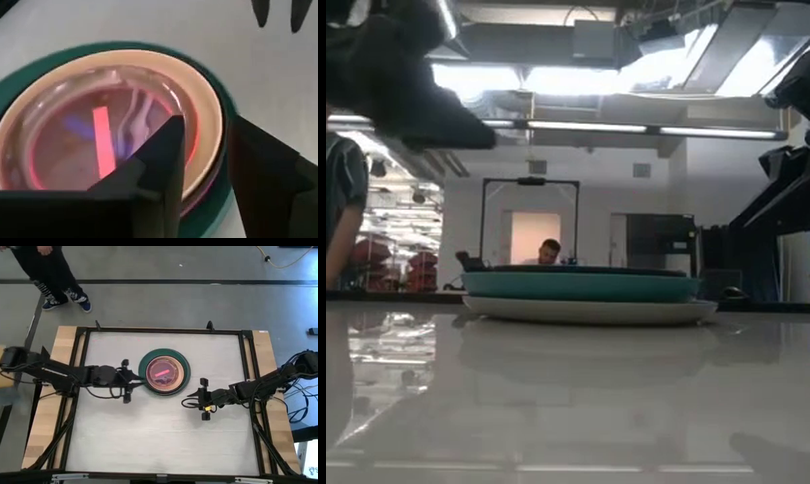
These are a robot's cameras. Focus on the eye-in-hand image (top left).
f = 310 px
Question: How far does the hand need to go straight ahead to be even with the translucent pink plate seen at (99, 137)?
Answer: 5.3 inches.

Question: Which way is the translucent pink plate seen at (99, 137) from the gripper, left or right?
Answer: Left.

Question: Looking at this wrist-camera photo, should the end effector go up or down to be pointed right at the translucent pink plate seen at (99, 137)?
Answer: Down.

